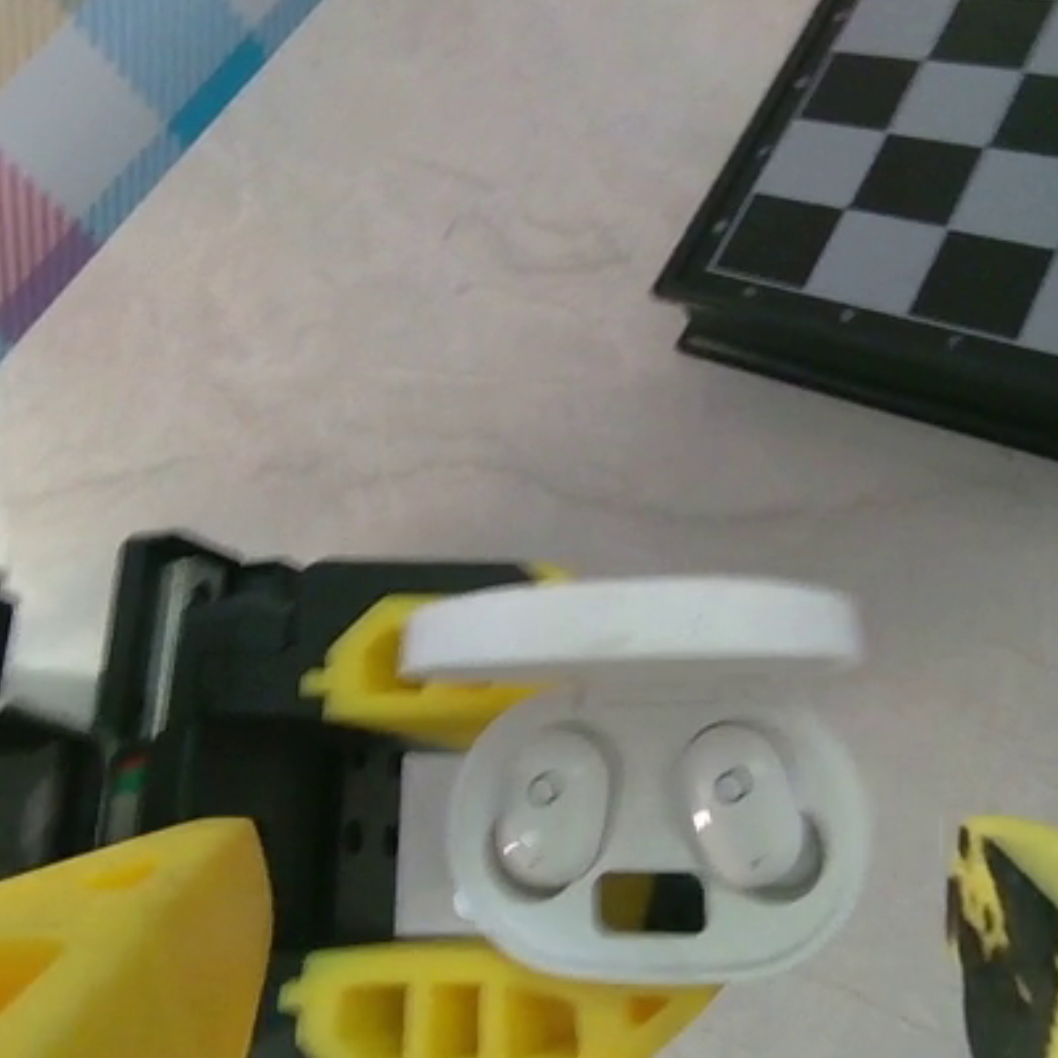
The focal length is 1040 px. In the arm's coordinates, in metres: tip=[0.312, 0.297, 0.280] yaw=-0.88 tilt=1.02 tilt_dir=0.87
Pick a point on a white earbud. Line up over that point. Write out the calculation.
White earbud: pixel (552, 827)
Going straight down, the gripper lands at: (725, 942)
Offset right in the image ~ -0.023 m
Offset up in the image ~ 0.015 m
Image right, in the arm's axes = (cos(yaw), sin(yaw)) = (cos(-0.88), sin(-0.88)) = (0.637, -0.771)
Image up, in the arm's axes = (-sin(yaw), cos(yaw)) = (0.771, 0.637)
Move = offset right * image right + offset up * image up = -0.023 * (0.637, -0.771) + 0.015 * (0.771, 0.637) = (-0.003, 0.027) m
Goal = tip + move = (0.312, 0.297) + (-0.003, 0.027) = (0.309, 0.324) m
Length of the move = sqrt((-0.003)**2 + 0.027**2) = 0.027 m
Lined up to begin with (within 0.02 m)? 0.027 >= 0.02, so no
